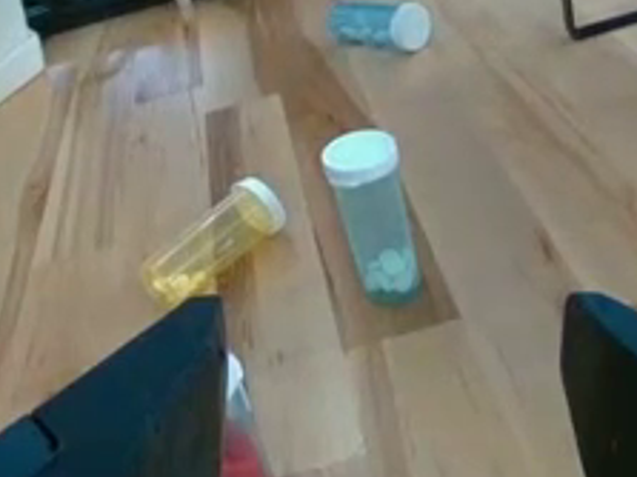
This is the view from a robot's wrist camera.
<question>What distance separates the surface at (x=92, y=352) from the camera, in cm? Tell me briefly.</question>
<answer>In camera coordinates, the surface at (x=92, y=352) has a depth of 36.6cm.</answer>
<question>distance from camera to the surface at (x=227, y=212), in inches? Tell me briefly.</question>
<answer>From where the picture was taken, the surface at (x=227, y=212) is about 15.4in away.</answer>
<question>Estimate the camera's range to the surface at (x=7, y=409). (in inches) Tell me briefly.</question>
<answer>Measured from the camera, the surface at (x=7, y=409) is 13.8in away.</answer>
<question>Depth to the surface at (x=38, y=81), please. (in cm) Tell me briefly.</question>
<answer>The range from the camera to the surface at (x=38, y=81) is 63.0cm.</answer>
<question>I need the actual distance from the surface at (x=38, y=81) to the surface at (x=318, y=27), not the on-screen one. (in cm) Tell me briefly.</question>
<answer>The segment joining the surface at (x=38, y=81) and the surface at (x=318, y=27) has a length of 19.9cm.</answer>
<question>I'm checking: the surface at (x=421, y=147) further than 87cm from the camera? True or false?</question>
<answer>false</answer>
